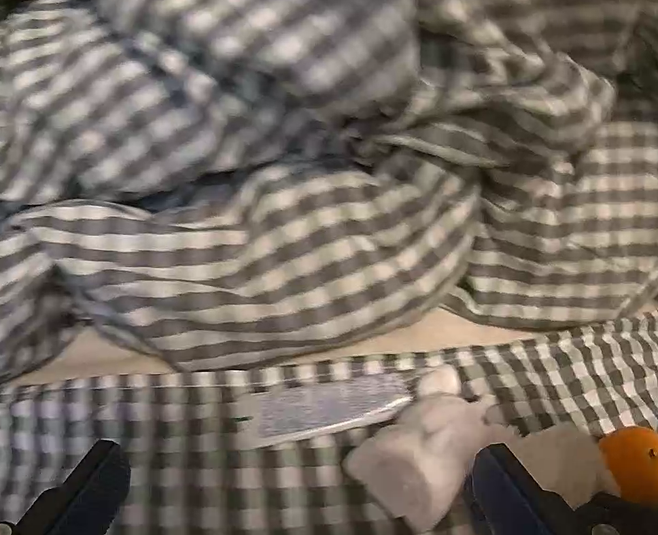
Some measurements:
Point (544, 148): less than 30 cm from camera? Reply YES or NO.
YES
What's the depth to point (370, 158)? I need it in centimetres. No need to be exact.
Around 22 cm.
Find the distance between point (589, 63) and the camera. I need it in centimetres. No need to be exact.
About 18 cm from the camera.
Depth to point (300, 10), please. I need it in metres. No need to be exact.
It's about 0.15 m away.
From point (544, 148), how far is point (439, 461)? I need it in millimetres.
Around 160 mm.
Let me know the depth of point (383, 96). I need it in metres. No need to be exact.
Roughly 0.17 m from the viewpoint.
